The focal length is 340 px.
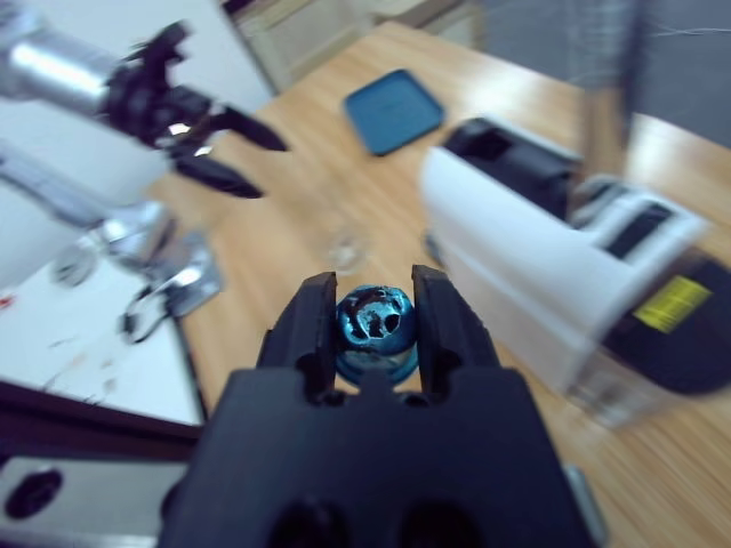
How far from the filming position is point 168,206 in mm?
789

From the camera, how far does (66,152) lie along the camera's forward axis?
753 millimetres

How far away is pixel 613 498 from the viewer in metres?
0.31

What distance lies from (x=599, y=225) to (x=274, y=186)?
62.9 cm

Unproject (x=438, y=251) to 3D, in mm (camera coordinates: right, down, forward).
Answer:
(94, -56, 505)

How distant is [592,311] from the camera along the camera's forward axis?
0.711 ft

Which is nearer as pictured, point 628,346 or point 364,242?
point 628,346

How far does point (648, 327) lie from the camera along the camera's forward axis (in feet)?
0.73

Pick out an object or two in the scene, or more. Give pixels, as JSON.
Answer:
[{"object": "blue capsule", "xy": [375, 329]}]

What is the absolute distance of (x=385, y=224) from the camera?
564mm

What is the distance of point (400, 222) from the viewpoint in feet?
1.83

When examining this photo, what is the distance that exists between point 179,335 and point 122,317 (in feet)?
0.45

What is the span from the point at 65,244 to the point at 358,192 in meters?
0.82

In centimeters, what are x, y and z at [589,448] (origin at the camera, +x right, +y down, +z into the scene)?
(21.6, 15.9, 33.8)

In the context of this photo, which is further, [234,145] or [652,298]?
[234,145]

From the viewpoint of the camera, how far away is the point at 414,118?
67.0 centimetres

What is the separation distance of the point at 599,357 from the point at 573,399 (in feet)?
0.47
